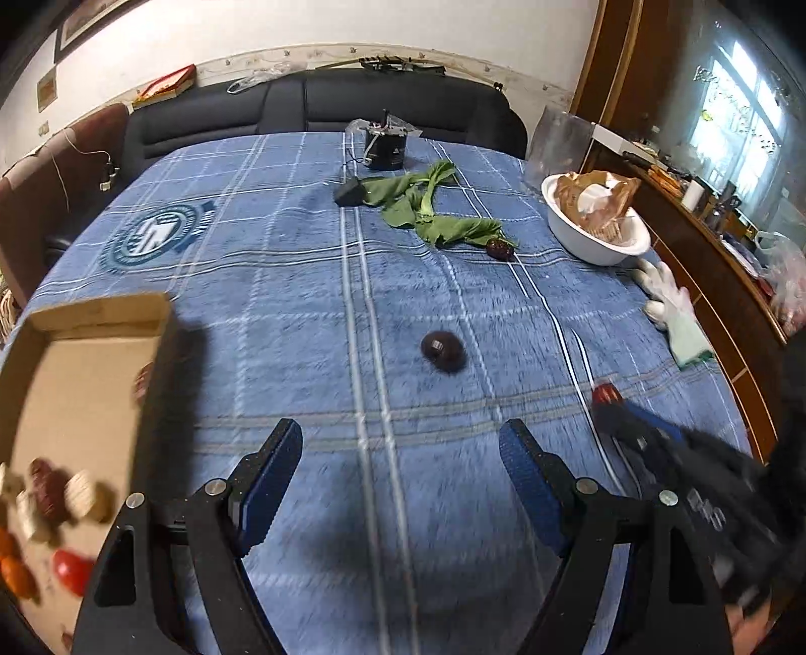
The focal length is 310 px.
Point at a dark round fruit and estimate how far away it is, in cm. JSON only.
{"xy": [441, 346], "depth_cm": 19.2}
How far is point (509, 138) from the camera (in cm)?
100.9
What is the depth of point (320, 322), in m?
0.201
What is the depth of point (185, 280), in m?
0.212
